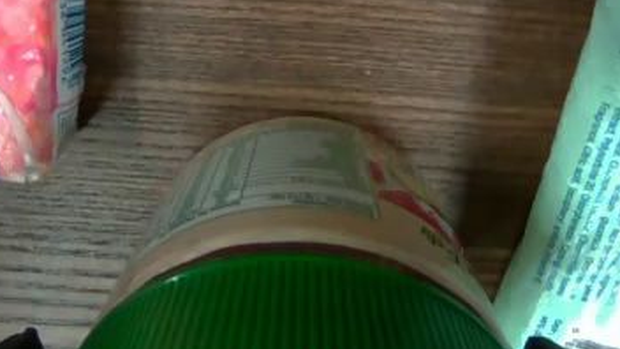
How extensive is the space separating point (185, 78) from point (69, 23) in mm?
27

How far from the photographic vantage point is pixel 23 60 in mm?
99

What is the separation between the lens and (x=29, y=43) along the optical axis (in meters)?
0.098

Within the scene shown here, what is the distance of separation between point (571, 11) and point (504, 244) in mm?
55

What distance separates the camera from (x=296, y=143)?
0.105m

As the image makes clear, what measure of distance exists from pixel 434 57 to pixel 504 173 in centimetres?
3.2

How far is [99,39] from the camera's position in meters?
0.121

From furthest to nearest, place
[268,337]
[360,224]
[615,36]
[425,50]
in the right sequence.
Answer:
[425,50] → [615,36] → [360,224] → [268,337]

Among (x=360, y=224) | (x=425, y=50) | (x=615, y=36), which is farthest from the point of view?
(x=425, y=50)

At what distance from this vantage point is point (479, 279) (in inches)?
5.71

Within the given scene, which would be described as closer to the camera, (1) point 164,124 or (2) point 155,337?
(2) point 155,337

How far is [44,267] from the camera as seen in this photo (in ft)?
0.472

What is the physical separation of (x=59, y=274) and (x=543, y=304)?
4.53 inches

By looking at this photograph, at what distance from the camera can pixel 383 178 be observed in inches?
3.84

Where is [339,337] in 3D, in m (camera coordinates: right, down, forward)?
(0.003, 0.016, 0.057)

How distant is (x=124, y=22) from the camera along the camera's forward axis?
120mm

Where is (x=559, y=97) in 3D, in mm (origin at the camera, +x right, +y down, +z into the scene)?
(54, -17, 126)

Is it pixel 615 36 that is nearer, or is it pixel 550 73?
pixel 615 36

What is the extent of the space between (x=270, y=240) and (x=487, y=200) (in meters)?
0.079

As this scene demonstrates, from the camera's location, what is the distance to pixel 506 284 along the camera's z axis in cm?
12.9

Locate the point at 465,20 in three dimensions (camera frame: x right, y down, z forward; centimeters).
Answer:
(3.2, -3.2, 12.0)

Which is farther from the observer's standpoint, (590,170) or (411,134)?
(411,134)

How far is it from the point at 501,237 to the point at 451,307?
7.5cm
